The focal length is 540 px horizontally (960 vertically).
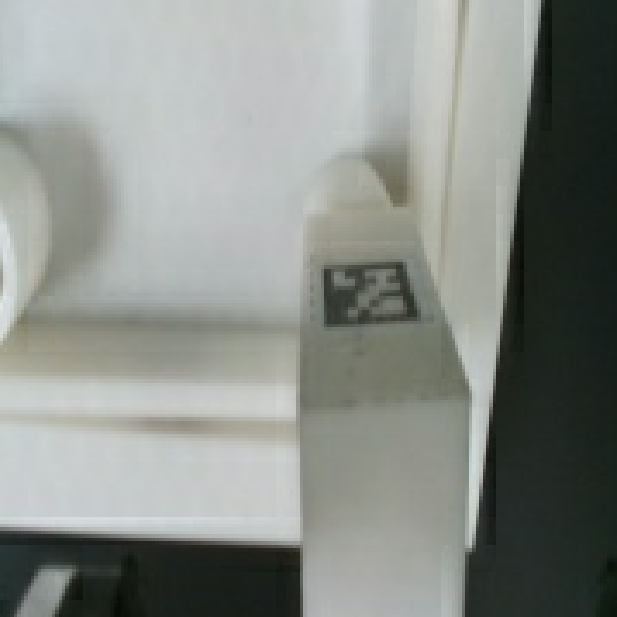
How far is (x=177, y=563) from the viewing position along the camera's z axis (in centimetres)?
21.1

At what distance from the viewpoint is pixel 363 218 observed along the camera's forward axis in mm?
147

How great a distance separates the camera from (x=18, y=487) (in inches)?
6.76

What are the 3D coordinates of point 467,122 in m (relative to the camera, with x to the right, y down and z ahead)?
(0.045, -0.030, 0.154)

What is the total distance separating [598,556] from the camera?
0.216m

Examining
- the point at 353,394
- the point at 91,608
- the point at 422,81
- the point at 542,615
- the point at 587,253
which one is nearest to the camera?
the point at 91,608

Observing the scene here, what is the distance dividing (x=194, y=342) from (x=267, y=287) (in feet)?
0.086

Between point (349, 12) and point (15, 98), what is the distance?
0.346 feet

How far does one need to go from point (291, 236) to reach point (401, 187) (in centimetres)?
3.9

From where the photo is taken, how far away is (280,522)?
0.176 m

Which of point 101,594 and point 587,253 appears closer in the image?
point 101,594

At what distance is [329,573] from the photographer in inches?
4.07

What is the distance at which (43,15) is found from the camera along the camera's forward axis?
0.171m

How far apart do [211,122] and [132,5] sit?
30mm

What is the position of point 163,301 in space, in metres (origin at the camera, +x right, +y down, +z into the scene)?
(-0.049, -0.001, 0.188)

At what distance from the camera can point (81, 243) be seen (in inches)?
7.25

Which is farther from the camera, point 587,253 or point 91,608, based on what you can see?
point 587,253

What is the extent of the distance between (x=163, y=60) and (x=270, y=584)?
0.116 m

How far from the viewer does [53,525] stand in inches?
6.85

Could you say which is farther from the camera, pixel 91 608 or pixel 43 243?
pixel 43 243

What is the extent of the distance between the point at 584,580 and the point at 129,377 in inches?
7.15

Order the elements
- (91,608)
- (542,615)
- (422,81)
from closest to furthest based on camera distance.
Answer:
1. (91,608)
2. (422,81)
3. (542,615)

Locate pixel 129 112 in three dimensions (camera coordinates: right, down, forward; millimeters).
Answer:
(-57, -35, 177)
